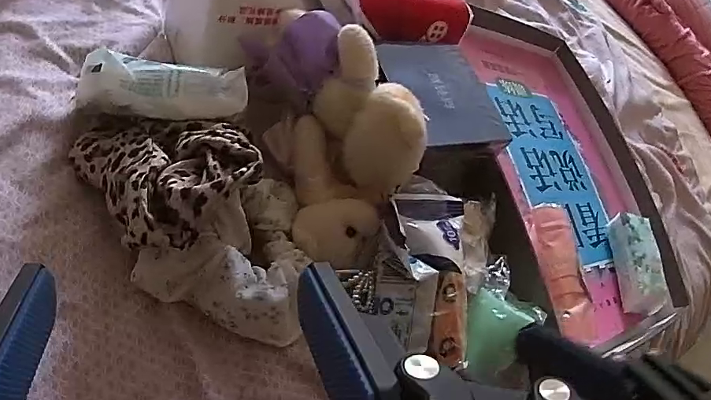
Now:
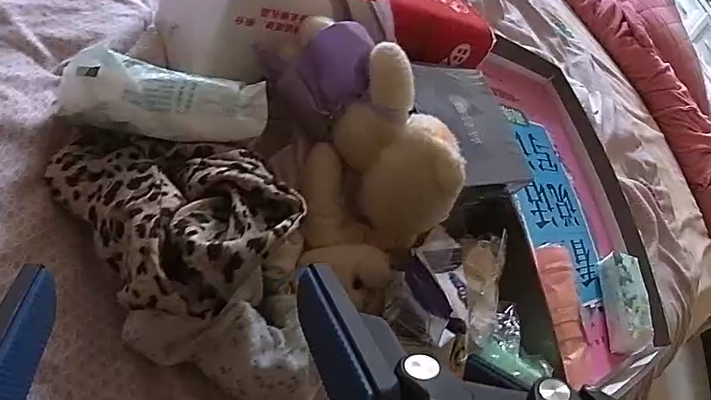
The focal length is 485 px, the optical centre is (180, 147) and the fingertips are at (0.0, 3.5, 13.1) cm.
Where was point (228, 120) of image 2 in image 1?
[212, 99]
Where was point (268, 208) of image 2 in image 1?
[235, 162]
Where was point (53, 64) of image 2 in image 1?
[74, 69]
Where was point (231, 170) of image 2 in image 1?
[206, 135]
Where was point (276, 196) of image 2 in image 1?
[238, 151]
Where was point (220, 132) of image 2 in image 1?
[207, 111]
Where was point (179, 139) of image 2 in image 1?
[173, 118]
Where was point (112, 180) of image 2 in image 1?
[117, 153]
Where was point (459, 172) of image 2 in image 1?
[419, 126]
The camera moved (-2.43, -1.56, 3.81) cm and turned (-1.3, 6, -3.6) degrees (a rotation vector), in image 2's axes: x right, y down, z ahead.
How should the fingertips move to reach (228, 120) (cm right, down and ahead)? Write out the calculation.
Match in image 1: (212, 99)
Lens distortion: small
Without the rotation = (212, 99) rotated by (1.3, -6, 3.6) degrees = (165, 88)
Disparity in x = 165 − 228 = -63 px
Pixels from centre = 165 − 180 = -15 px
Depth = (focal length × move right − pixels from centre × move ahead) / disparity = (485 × (-2.43) − (-15) × 3.81) / (-63) = (-1178.55 − (-57.15)) / (-63) = -1121.4 / (-63) = 17.8 cm
Right of the camera = (x − centre x) × depth / focal length = (228 − 180) × 17.8 / 485 = 1.8 cm
Down from the camera = (y − centre y) × depth / focal length = (120 − 147) × 17.8 / 485 = -1.0 cm
Offset = (right, down, depth) − fingertips = (1.8, -1.0, 17.8) − (0.0, 3.5, 13.1) = (1.8, -4.5, 4.7) cm
Between the fingers? no
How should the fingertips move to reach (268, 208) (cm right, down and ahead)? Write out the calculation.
Match in image 1: (235, 162)
Lens distortion: small
Without the rotation = (235, 162) rotated by (1.3, -6, 3.6) degrees = (183, 153)
Disparity in x = 183 − 268 = -85 px
Pixels from centre = 183 − 180 = 3 px
Depth = (focal length × move right − pixels from centre × move ahead) / disparity = (485 × (-2.43) − 3 × 3.81) / (-85) = (-1178.55 − 11.43) / (-85) = -1189.98 / (-85) = 14.0 cm
Right of the camera = (x − centre x) × depth / focal length = (268 − 180) × 14.0 / 485 = 2.5 cm
Down from the camera = (y − centre y) × depth / focal length = (208 − 147) × 14.0 / 485 = 1.8 cm
Offset = (right, down, depth) − fingertips = (2.5, 1.8, 14.0) − (0.0, 3.5, 13.1) = (2.5, -1.7, 0.9) cm
Between the fingers? maybe
